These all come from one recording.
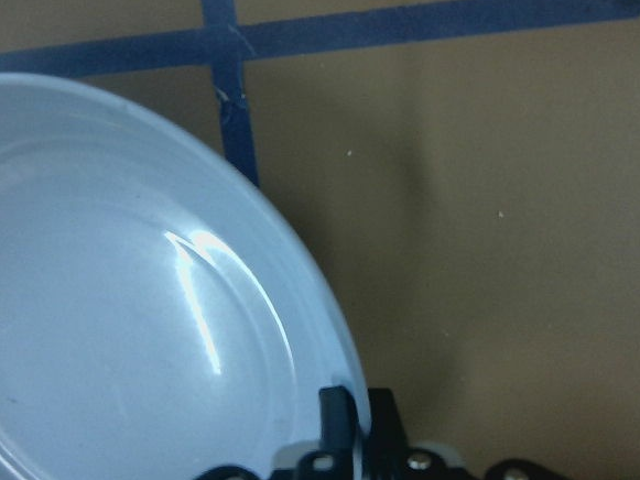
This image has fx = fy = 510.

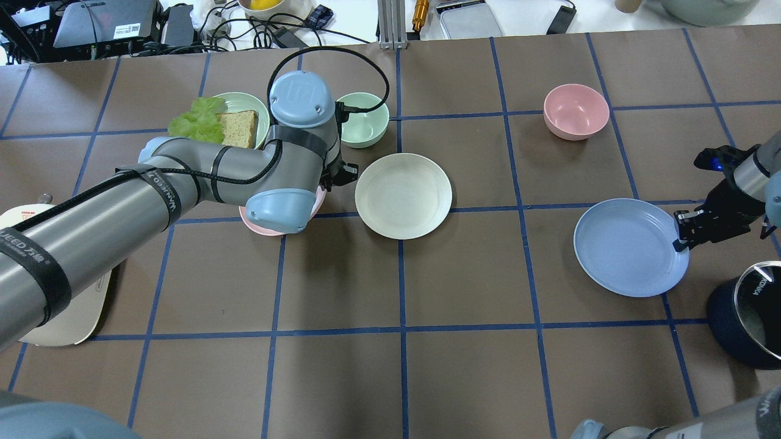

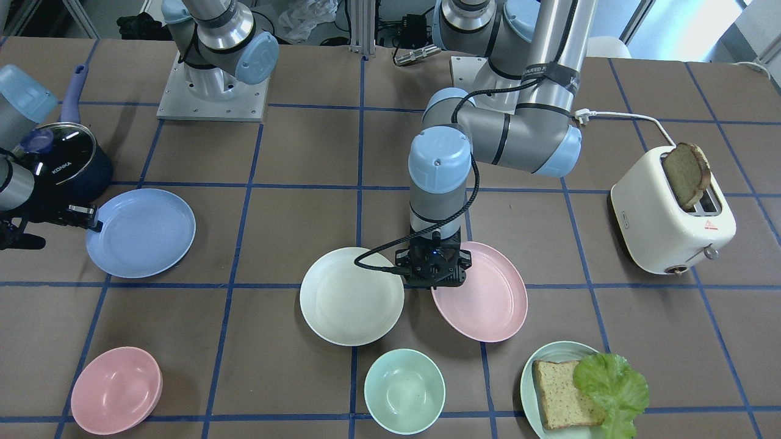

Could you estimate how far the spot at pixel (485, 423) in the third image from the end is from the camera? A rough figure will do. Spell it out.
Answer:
seven inches
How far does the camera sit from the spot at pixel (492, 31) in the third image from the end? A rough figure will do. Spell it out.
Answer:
five inches
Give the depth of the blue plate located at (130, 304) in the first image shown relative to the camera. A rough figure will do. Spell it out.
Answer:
eight inches
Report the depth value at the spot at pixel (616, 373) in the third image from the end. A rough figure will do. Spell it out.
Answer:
seven inches
